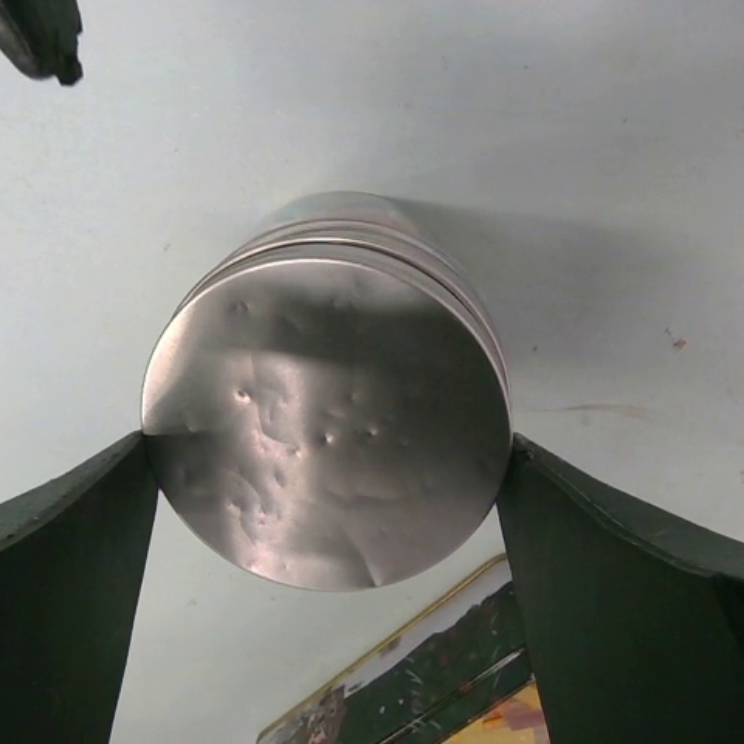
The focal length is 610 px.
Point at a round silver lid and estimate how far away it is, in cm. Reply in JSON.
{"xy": [327, 427], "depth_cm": 13.0}
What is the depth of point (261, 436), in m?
0.133
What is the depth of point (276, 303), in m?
0.122
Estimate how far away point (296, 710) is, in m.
0.273
